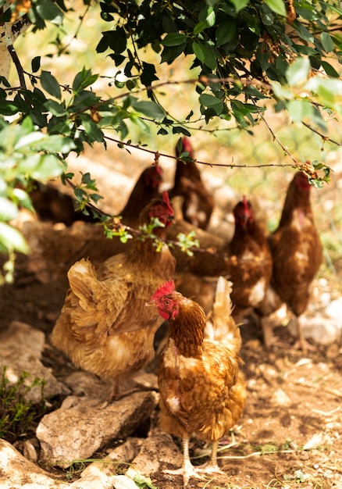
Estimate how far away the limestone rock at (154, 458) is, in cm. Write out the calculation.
Edges: (131, 462), (182, 462)
Actual span ~ 20.7 cm
Span in pixels = 182 - 131 = 51 px
Focal length ~ 550 px
Distance = focal length * actual span / span in pixels = 550 * 20.7 / 51 = 223.2 cm
